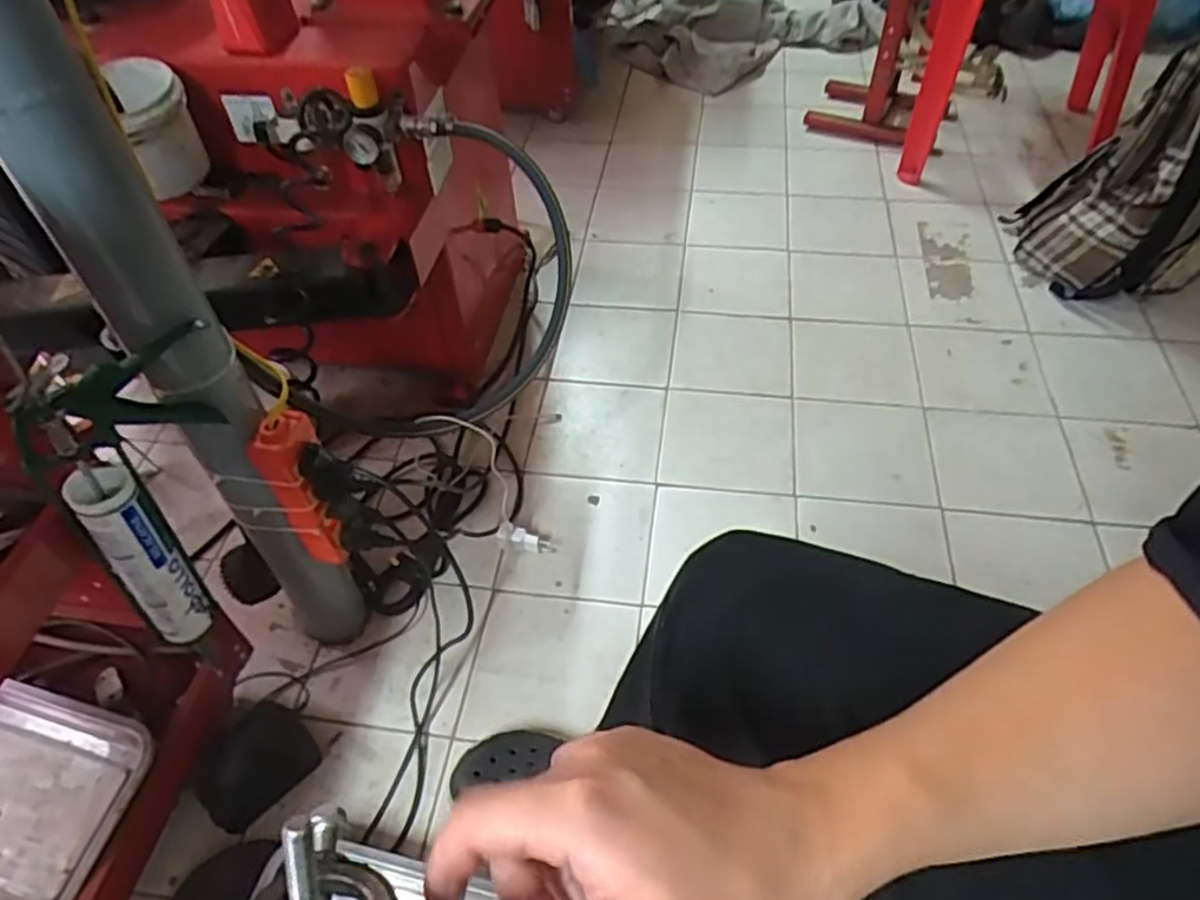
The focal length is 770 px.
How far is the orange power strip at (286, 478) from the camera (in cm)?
77.5
